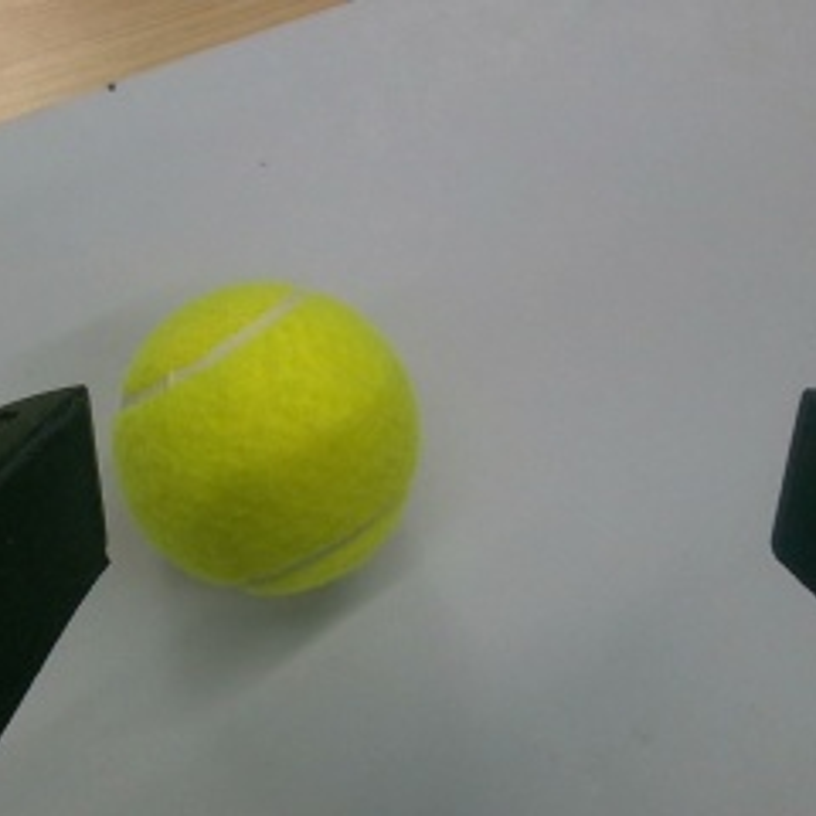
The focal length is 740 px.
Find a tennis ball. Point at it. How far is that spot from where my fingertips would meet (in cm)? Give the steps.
Where the fingertips would meet: at (426, 421), depth ≈ 11.2 cm
Tennis ball: at (266, 436), depth ≈ 13.2 cm
Forward = object depth - fingertip depth = 13.2 - 11.2 = 2.0 cm
Right of the fingertips ≈ -2.7 cm
Down from the fingertips ≈ 0.3 cm
Distance = √(forward² + right² + down²) = √(2.0² + (-2.7)² + 0.3²) = 3.4 cm
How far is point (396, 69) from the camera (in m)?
0.28
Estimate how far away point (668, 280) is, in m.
0.26
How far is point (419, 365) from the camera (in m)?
0.22
